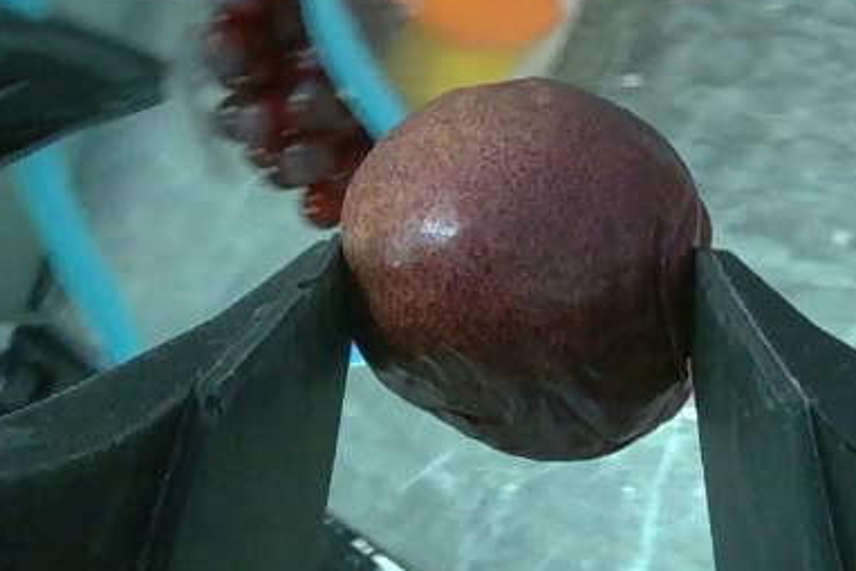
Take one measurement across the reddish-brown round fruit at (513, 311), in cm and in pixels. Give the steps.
Real span ≈ 5.3 cm
Edges: (495, 447), (545, 81)
Span in pixels = √((545 − 495)² + (447 − 81)²) = 369 px
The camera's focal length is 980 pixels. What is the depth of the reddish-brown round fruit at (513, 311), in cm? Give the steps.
Depth = focal length × real span / span in pixels = 980 × 5.3 / 369 = 14.1 cm
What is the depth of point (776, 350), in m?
0.098
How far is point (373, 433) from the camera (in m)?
0.479
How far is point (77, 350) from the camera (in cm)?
59.6
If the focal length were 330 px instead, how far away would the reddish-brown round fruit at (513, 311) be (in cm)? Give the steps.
Depth = focal length × real span / span in pixels = 330 × 5.3 / 369 = 4.7 cm
